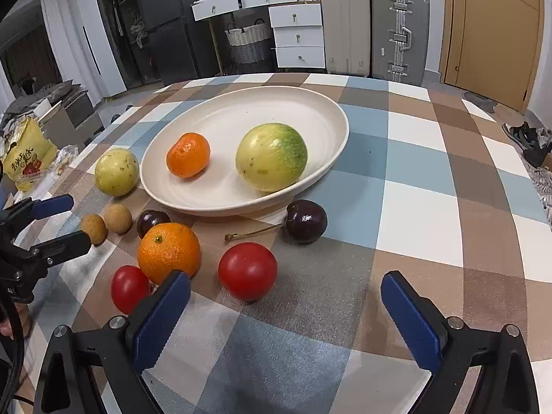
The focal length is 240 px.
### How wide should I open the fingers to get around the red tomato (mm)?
31mm

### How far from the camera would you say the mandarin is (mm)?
180mm

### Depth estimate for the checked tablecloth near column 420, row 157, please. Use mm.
193mm

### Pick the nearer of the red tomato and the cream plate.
the red tomato

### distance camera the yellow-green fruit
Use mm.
145mm

